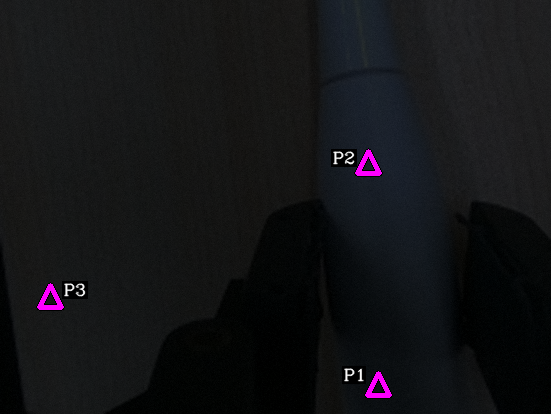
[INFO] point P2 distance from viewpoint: 3.5 inches.
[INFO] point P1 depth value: 3.5 inches.
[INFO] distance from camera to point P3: 5.0 inches.
